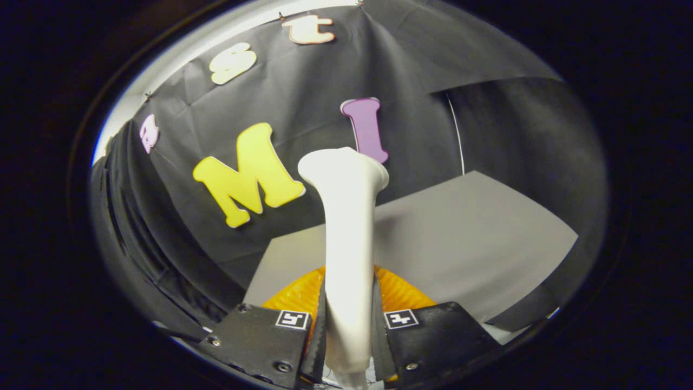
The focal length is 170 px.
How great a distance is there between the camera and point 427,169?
578mm

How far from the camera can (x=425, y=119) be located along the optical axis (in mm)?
493

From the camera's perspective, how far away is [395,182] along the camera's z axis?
603 millimetres

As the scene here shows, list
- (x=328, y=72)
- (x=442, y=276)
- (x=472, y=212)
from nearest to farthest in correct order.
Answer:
(x=442, y=276)
(x=472, y=212)
(x=328, y=72)

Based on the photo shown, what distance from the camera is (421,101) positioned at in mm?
460

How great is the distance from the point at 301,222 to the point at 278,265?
330mm

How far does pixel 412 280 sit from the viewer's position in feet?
0.56

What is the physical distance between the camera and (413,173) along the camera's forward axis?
58.7cm

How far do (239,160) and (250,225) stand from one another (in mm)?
274

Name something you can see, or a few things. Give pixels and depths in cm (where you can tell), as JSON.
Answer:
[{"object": "steamer", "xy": [346, 227]}, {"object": "grey table", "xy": [476, 244], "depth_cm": 17.7}]

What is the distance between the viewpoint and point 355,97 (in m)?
0.47

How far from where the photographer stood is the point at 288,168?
1.751 feet

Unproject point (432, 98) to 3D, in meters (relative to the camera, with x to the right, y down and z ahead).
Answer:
(0.270, -0.377, 0.445)

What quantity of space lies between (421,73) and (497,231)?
55.6 centimetres

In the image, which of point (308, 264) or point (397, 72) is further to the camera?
point (397, 72)

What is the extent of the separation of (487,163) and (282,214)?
2.367 ft

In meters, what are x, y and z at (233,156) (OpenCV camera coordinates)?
(-0.400, -0.158, 0.473)

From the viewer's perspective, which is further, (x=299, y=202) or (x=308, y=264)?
(x=299, y=202)
